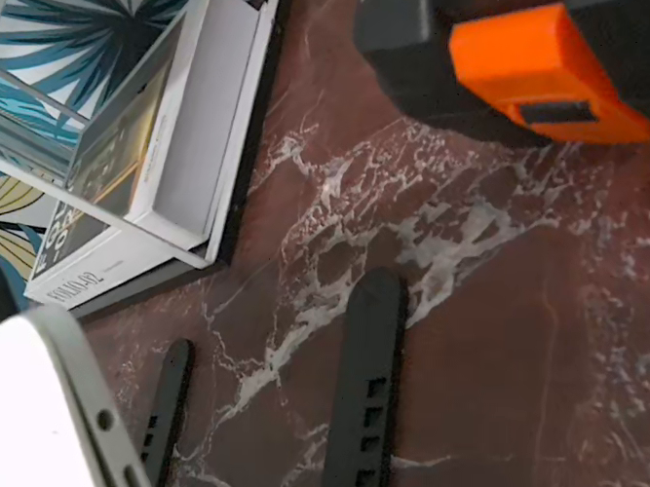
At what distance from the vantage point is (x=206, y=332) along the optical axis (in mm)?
386

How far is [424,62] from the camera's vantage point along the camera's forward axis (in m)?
0.21

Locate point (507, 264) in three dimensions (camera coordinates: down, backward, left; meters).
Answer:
(0.008, -0.239, -0.061)

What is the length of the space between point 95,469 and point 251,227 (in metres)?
0.29

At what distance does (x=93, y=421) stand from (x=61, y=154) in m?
0.84

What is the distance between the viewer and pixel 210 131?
418 mm

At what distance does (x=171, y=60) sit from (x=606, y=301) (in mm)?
348

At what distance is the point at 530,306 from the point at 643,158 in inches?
2.03

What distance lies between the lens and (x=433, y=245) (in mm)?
270

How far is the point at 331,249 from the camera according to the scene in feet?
1.05

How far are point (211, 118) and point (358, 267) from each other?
171 mm

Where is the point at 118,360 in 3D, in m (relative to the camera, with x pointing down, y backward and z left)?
(0.084, -0.481, 0.160)

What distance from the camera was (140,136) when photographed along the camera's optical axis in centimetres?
45.7

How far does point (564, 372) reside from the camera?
0.671ft

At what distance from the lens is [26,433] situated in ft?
0.39

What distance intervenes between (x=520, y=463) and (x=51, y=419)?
145 mm

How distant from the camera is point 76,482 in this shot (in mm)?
108

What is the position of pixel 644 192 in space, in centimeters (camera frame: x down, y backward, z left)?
(-1.2, -21.1, -9.2)
